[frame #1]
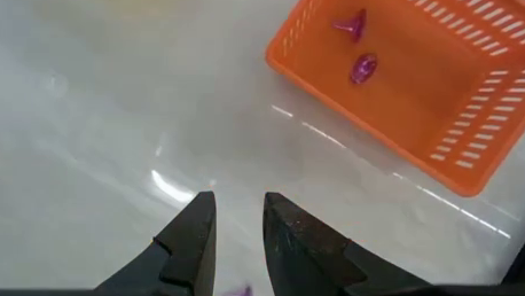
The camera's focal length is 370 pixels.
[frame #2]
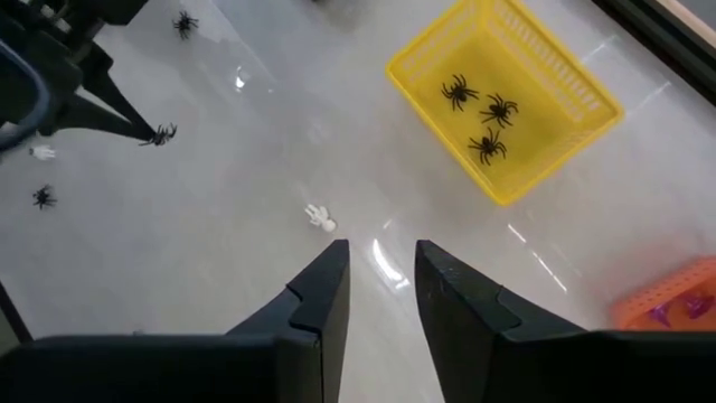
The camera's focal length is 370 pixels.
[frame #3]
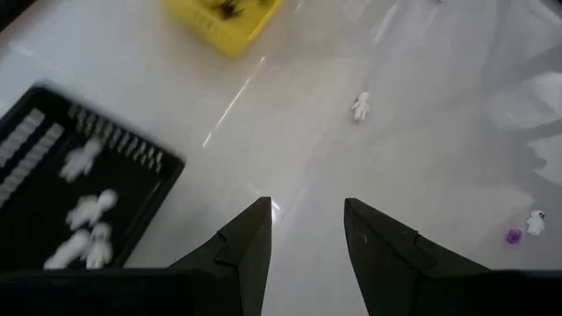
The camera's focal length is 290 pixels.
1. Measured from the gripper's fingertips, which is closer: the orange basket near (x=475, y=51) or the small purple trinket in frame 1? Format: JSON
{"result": "small purple trinket"}
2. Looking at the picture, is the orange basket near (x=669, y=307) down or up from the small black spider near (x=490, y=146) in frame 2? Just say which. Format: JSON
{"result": "down"}
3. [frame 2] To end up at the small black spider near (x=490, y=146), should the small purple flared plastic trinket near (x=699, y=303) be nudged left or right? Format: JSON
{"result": "left"}
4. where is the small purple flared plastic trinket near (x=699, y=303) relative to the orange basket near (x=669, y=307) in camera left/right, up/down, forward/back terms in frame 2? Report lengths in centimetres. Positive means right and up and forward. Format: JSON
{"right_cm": 1.9, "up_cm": 0.4, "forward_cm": -0.5}
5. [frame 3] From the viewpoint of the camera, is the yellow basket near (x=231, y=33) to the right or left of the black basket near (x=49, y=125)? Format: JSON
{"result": "right"}
